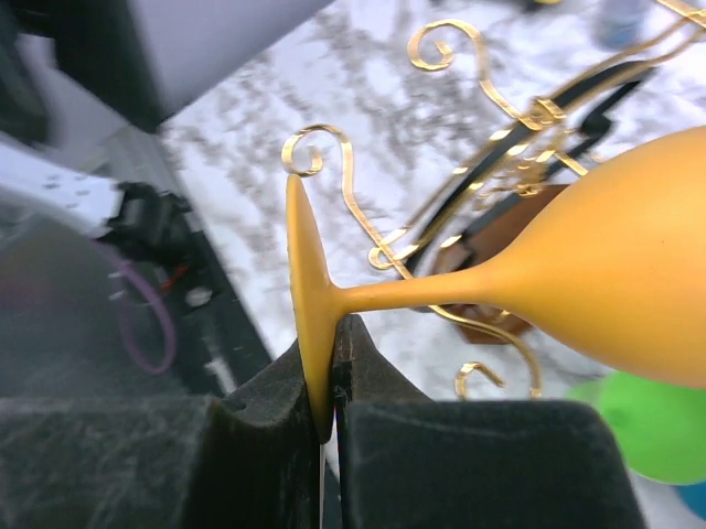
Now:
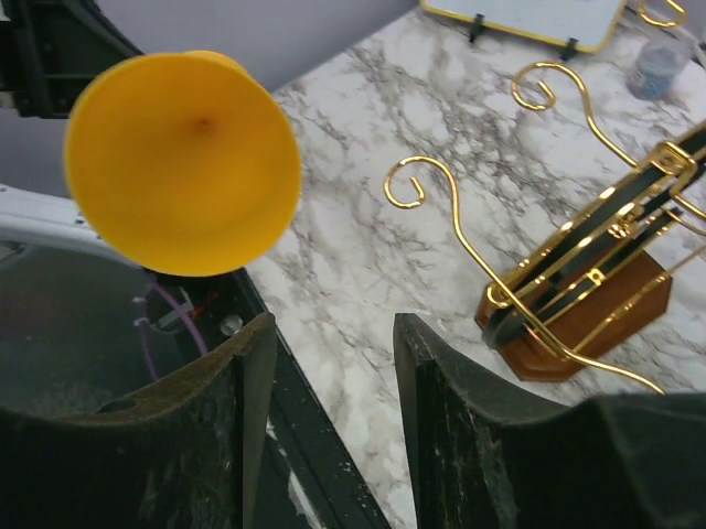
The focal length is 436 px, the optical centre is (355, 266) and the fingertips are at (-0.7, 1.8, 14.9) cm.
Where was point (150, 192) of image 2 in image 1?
out of view
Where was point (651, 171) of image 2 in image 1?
[519, 129]
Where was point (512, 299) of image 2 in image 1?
[391, 261]
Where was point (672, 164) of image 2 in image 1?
[538, 121]
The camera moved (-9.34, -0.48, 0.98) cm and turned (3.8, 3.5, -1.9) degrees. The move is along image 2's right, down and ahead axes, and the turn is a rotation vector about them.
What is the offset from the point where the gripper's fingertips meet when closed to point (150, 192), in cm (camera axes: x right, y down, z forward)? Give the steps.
Match in image 1: out of view, so can't triangulate
Estimated depth ≈ 17.3 cm
Right of the camera = (x - centre x) * depth / focal length = (150 - 355) * 17.3 / 436 = -8.1 cm
Down from the camera = (y - centre y) * depth / focal length = (192 - 266) * 17.3 / 436 = -2.9 cm
Offset = (right, down, depth) - fingertips = (-8.1, -2.9, 17.3) - (-0.7, 1.8, 14.9) = (-7.4, -4.7, 2.4) cm
Between the fingers? no
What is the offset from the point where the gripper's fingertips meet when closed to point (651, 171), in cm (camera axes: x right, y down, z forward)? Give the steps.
Match in image 1: (519, 129)
Lens distortion: small
Corrected for the turn = (519, 129) rotated by (-3.8, -3.5, 1.9) degrees = (490, 167)
Disparity in x = 490 - 651 = -161 px
Pixels from centre = 490 - 355 = 135 px
Depth = (focal length * move right - pixels from centre * move ahead) / disparity = (436 * (-9.34) - 135 * 0.98) / (-161) = (-4072.24 - 132.3) / (-161) = -4204.54 / (-161) = 26.1 cm
Right of the camera ≈ 18.0 cm
Down from the camera ≈ -5.8 cm
Offset = (right, down, depth) - fingertips = (18.0, -5.8, 26.1) - (-0.7, 1.8, 14.9) = (18.7, -7.6, 11.2) cm
Between the fingers? no
